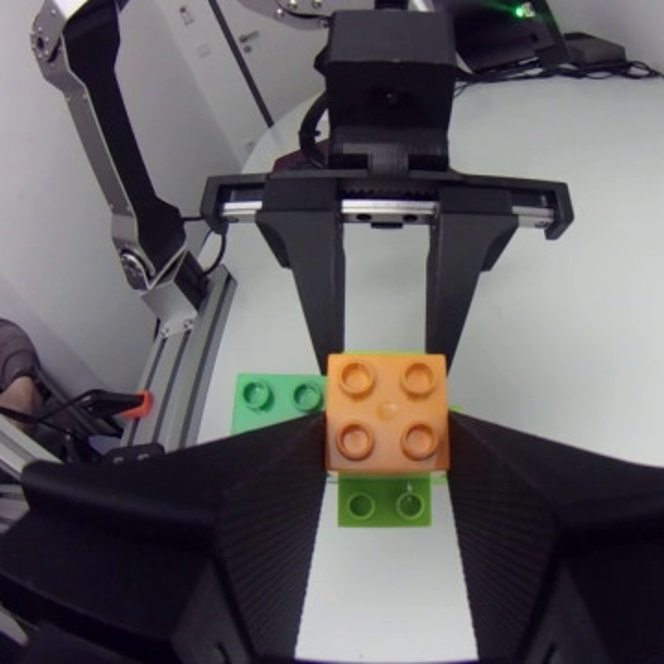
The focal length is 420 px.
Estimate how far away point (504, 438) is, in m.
0.075
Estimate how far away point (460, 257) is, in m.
0.151
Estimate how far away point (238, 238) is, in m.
0.660
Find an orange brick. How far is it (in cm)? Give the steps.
Pixel: (386, 388)
Opposite edges: (327, 414), (447, 414)
Apparent span = 447 - 327 = 120 px
True span ≈ 3.2 cm
Depth = focal length * true span / apparent span = 420 * 3.2 / 120 = 11.2 cm
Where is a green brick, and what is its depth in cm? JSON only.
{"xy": [275, 397], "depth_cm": 13.0}
